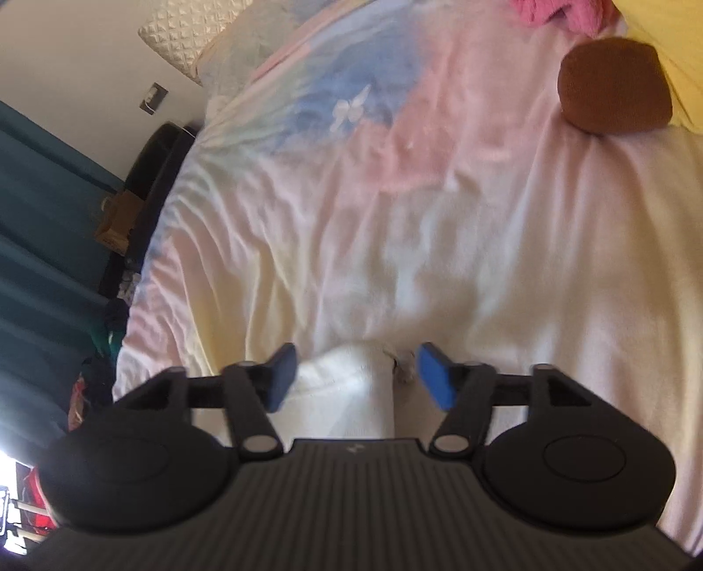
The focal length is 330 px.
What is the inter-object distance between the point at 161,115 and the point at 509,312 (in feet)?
5.234

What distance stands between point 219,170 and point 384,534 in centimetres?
63.0

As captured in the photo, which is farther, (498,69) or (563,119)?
(498,69)

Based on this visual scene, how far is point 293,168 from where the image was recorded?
390mm

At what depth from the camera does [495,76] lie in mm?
231

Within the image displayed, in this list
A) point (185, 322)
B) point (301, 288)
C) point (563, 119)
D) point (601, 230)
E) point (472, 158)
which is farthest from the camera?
point (185, 322)

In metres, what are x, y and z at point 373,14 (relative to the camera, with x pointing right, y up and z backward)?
(0.027, 0.453, -0.439)

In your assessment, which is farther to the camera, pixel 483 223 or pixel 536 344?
pixel 483 223

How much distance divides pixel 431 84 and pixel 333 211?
16.5 centimetres

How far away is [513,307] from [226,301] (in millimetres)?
314

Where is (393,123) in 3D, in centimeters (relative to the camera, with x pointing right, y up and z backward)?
(3.5, 15.1, -30.3)

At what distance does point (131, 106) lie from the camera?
3.586 feet

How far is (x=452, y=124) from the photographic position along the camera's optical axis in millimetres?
248

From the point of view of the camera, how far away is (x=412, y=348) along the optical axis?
19.2 centimetres

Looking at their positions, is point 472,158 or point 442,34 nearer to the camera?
point 472,158

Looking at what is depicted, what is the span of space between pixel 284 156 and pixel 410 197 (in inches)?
9.55

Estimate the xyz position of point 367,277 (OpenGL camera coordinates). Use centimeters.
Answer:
(0.7, -0.3, -24.7)

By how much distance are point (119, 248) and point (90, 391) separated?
75.5cm

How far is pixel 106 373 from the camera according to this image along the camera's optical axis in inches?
34.08

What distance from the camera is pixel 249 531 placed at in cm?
3.5

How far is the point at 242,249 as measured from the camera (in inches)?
15.47

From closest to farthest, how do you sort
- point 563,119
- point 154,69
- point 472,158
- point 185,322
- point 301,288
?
point 563,119 → point 472,158 → point 301,288 → point 185,322 → point 154,69

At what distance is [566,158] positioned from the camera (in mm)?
166
